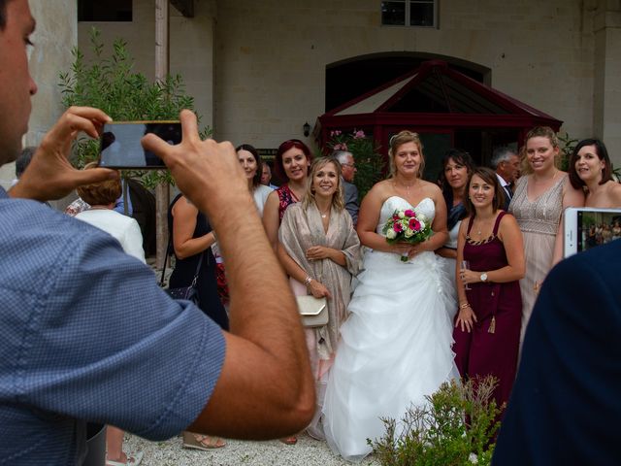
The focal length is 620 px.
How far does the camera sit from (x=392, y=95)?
11.1 metres

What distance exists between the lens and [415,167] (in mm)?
5434

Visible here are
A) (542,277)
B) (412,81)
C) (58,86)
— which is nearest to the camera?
(542,277)

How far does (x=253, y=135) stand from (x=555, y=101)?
6.72 m

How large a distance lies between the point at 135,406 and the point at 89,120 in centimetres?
92

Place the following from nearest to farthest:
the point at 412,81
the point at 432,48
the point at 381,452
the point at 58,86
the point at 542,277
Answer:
the point at 381,452 < the point at 542,277 < the point at 58,86 < the point at 412,81 < the point at 432,48

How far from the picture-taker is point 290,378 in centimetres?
102

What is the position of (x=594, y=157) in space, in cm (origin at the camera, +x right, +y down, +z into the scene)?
(222, -59, 488)

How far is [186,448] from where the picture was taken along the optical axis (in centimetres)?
457

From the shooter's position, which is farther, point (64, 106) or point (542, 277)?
point (64, 106)

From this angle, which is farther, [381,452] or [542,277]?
[542,277]

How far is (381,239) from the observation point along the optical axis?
17.2 ft

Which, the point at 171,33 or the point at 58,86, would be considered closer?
the point at 58,86

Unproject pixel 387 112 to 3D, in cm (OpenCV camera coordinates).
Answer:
(135, -211, 1088)

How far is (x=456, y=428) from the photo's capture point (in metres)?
3.07

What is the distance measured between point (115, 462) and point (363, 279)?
2.37 m

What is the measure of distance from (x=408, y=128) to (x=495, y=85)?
4008 millimetres

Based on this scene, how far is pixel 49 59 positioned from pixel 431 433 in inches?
207

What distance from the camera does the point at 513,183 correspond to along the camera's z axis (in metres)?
7.42

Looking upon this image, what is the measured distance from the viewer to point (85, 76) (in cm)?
647

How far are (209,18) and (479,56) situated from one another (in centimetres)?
593

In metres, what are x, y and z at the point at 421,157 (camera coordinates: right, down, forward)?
(0.98, -0.66, 5.50)

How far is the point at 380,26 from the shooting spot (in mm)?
13664
